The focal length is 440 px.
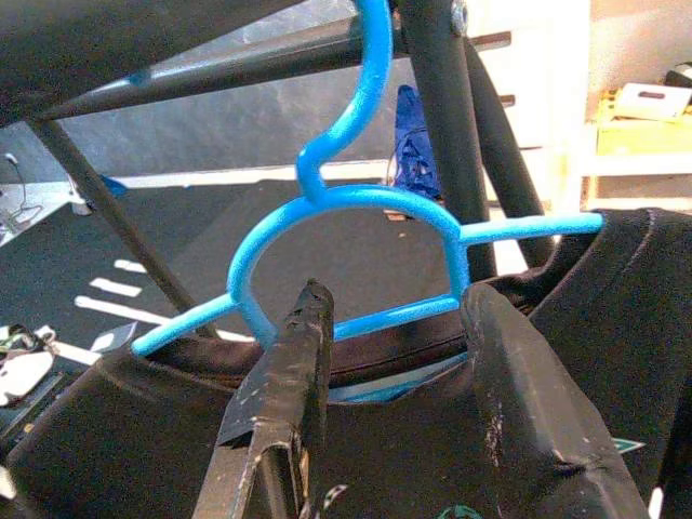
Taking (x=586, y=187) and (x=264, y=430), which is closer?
(x=264, y=430)

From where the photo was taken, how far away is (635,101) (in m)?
0.989

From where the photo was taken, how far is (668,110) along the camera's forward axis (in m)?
0.965

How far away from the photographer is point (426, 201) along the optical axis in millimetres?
137

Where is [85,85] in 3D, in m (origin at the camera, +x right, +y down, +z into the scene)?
(-0.050, -0.032, 0.082)

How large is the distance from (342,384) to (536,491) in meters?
0.110

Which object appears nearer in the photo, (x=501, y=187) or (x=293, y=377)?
(x=293, y=377)

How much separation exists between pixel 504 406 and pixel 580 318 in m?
0.063

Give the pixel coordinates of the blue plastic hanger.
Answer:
(347,234)

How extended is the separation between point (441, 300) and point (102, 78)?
0.124 m

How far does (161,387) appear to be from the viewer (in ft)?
0.464

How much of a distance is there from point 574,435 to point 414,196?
3.47 inches

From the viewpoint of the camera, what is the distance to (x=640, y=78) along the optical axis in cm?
111.8

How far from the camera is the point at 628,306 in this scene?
146mm

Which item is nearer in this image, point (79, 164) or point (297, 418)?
point (297, 418)

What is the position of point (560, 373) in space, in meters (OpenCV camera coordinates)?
(0.033, 0.018, 0.070)

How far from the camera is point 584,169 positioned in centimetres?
102.1

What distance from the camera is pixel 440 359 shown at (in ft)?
0.515
